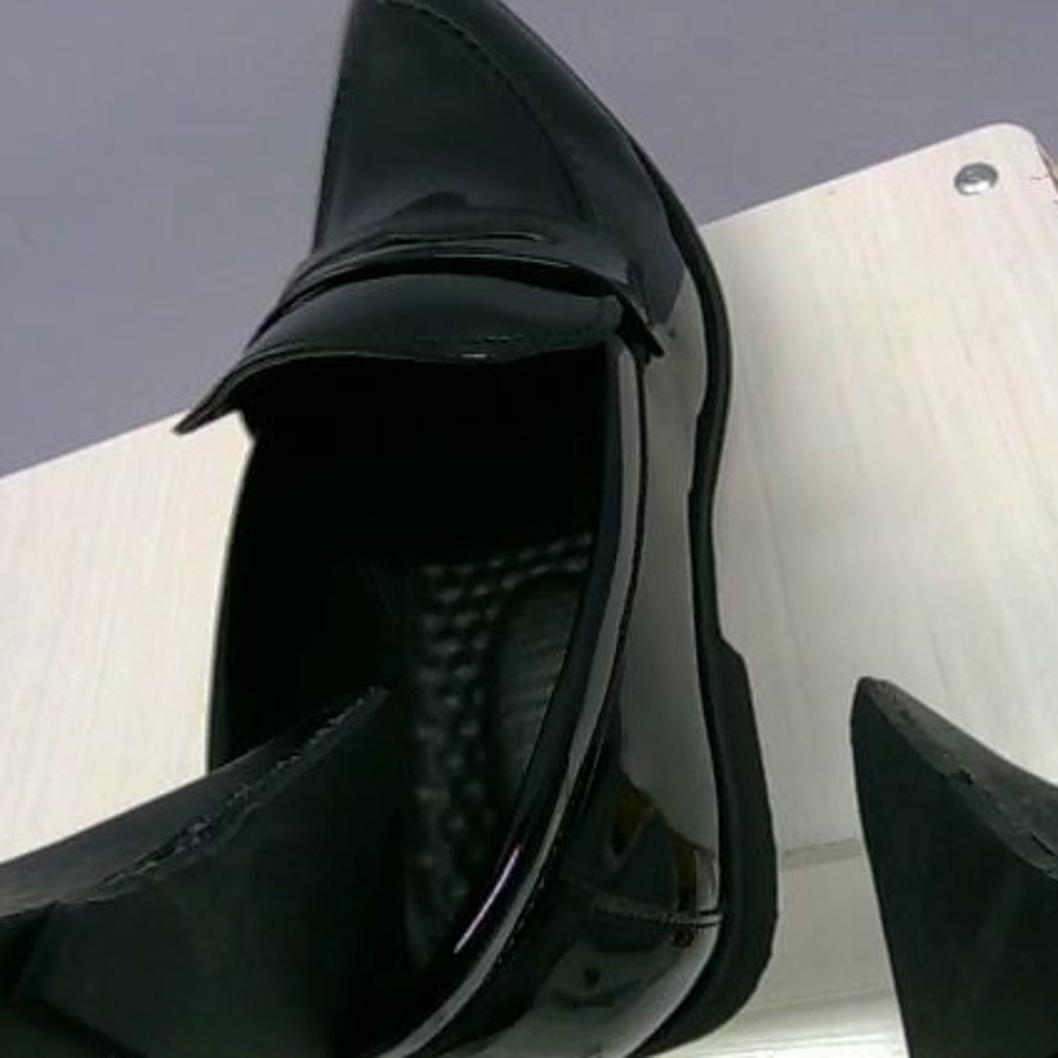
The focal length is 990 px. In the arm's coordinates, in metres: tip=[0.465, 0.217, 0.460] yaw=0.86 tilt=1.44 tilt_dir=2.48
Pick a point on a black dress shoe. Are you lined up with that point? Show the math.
Black dress shoe: pixel (480, 393)
Going straight down, the gripper lands at: (624, 708)
Error right in the picture ≈ -0.029 m
Error up in the picture ≈ 0.067 m
Picture right, in the arm's axes = (cos(yaw), sin(yaw)) = (cos(0.86), sin(0.86)) = (0.652, 0.758)
Picture up, in the arm's axes = (-sin(yaw), cos(yaw)) = (-0.758, 0.652)
Move = error right · picture right + error up · picture up = -0.029 · (0.652, 0.758) + 0.067 · (-0.758, 0.652) = (-0.070, 0.022) m
New position = tip + move = (0.465, 0.217) + (-0.070, 0.022) = (0.395, 0.239) m
Distance to move = √((-0.070)² + 0.022²) = 0.073 m
Lined up (within 0.02 m)? 0.073 ≥ 0.02, so no
